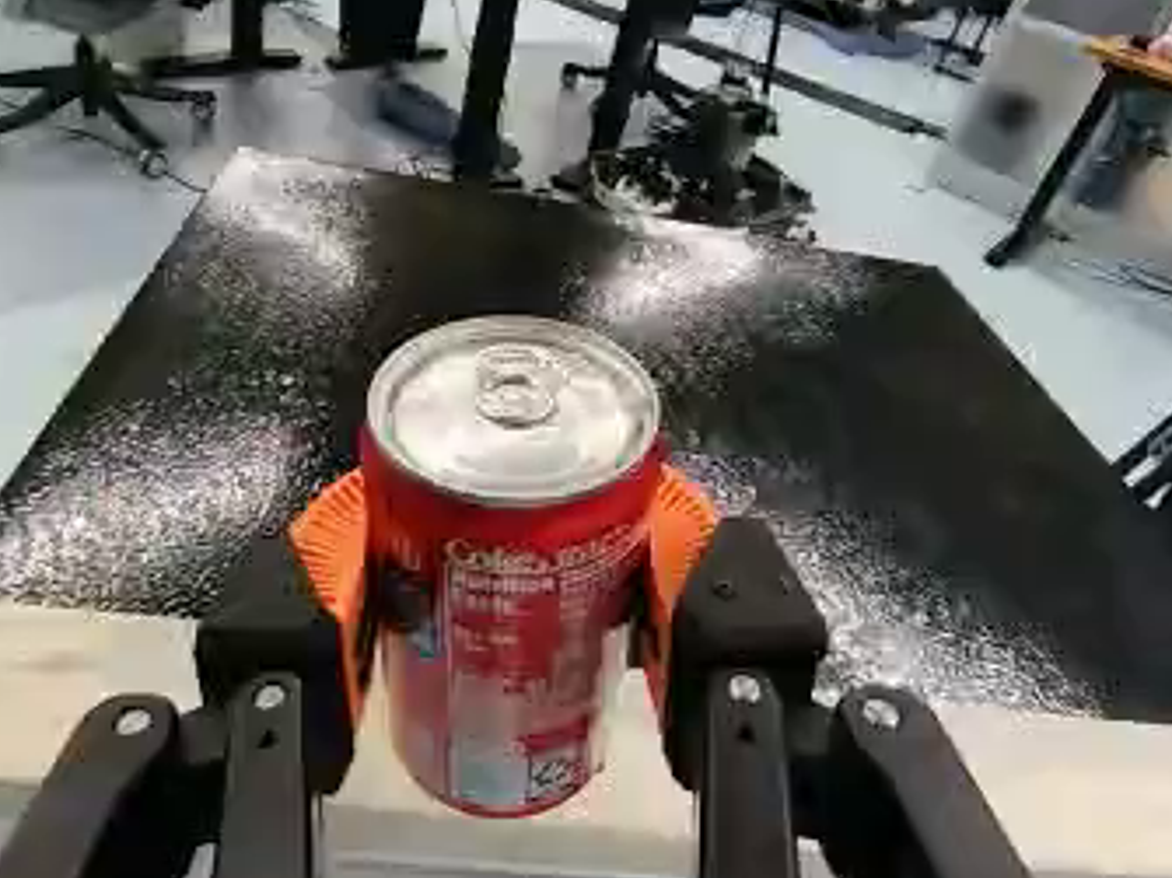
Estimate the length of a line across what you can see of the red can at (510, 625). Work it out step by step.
True span ≈ 11.7 cm
Edges: (510, 320), (510, 813)
Span in pixels = 813 - 320 = 493 px
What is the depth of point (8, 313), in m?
1.57
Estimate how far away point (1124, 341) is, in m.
2.50
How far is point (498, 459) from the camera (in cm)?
15.9
